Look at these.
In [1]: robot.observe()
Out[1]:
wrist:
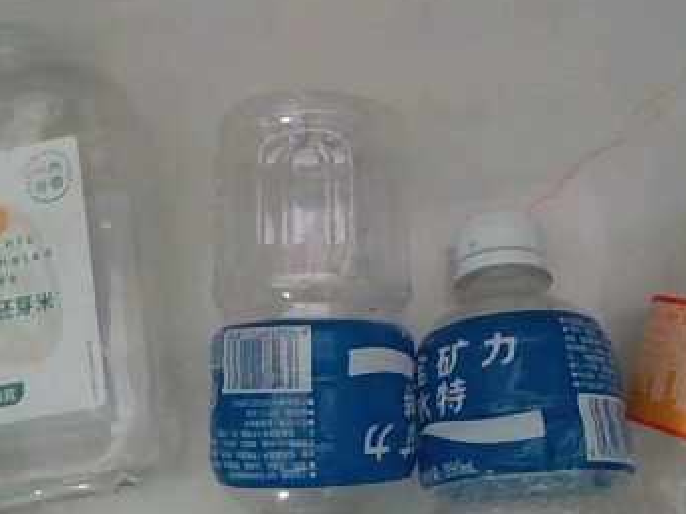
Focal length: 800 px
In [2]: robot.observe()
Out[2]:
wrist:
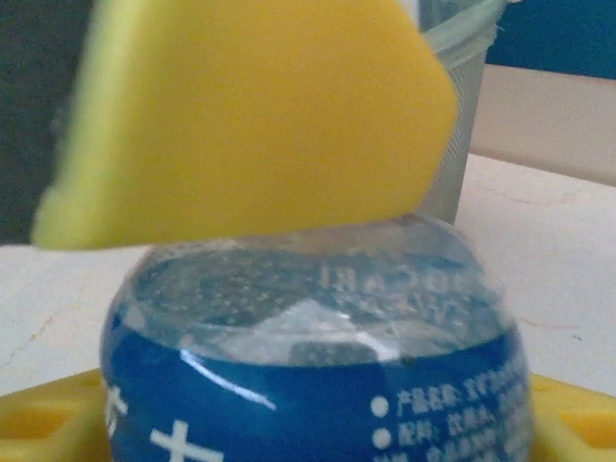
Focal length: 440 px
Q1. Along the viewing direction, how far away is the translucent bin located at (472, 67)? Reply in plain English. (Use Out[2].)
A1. 0.271 m.

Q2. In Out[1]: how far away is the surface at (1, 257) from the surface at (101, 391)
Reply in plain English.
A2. 0.054 m or so.

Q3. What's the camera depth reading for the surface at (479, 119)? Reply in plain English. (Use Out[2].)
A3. 0.570 m or so.

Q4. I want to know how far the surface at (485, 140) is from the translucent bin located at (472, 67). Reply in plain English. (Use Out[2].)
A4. It comes to 0.344 m.

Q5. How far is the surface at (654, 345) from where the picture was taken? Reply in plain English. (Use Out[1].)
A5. 0.249 m or so.

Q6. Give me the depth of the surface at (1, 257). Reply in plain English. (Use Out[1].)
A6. I'd estimate 0.245 m.

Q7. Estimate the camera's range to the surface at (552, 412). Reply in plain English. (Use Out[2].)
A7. 0.070 m or so.

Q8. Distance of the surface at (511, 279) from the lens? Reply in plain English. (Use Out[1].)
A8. Estimated at 0.259 m.

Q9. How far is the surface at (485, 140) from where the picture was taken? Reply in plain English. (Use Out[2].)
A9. Roughly 0.586 m from the viewpoint.

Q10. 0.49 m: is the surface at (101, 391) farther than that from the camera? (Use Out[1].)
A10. No.

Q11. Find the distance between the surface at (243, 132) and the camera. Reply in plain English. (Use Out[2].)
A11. The depth is 0.035 m.

